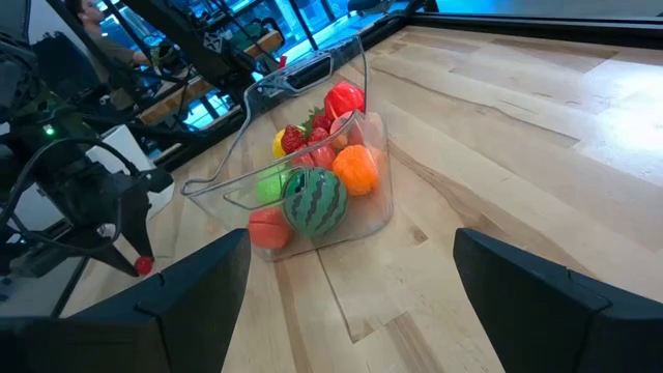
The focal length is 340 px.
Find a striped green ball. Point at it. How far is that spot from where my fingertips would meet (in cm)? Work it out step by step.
Where the fingertips would meet: pixel (363, 244), depth ≈ 10.9 cm
Striped green ball: pixel (316, 202), depth ≈ 28.7 cm
Forward = object depth − fingertip depth = 28.7 − 10.9 = 17.8 cm
Right of the fingertips ≈ -2.2 cm
Down from the fingertips ≈ -0.5 cm
Straight-line distance = √(forward² + right² + down²) = √(17.8² + (-2.2)² + (-0.5)²) = 17.9 cm
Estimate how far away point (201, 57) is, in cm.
60.8
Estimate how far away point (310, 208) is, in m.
0.289
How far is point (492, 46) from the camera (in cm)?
45.9
